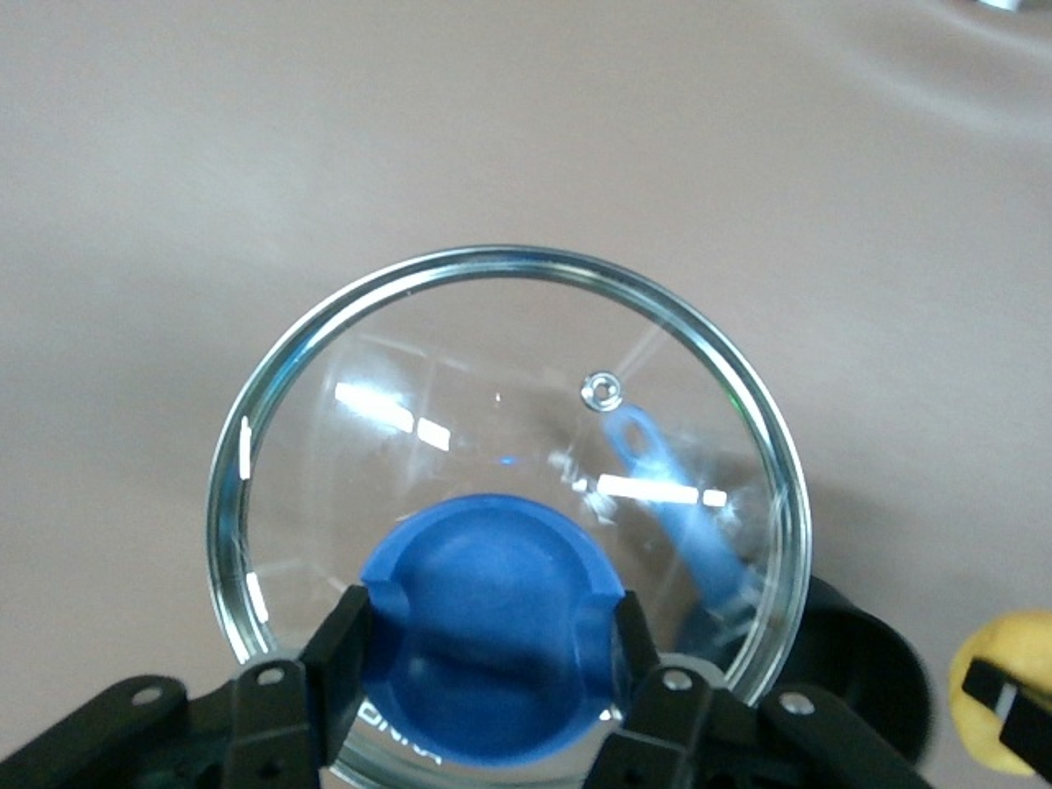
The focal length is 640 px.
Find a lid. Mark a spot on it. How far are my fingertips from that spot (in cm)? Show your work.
Where the fingertips would meet: at (491, 642), depth ≈ 16.4 cm
Lid: at (498, 497), depth ≈ 14.0 cm
Ahead = object depth − fingertip depth = 14.0 − 16.4 = -2.4 cm
Right of the fingertips ≈ 0.3 cm
Down from the fingertips ≈ -4.1 cm
Total distance = √(ahead² + right² + down²) = √((-2.4)² + 0.3² + (-4.1)²) = 4.8 cm
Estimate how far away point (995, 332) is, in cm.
48.5
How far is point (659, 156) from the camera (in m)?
0.474
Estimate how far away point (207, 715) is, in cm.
10.9
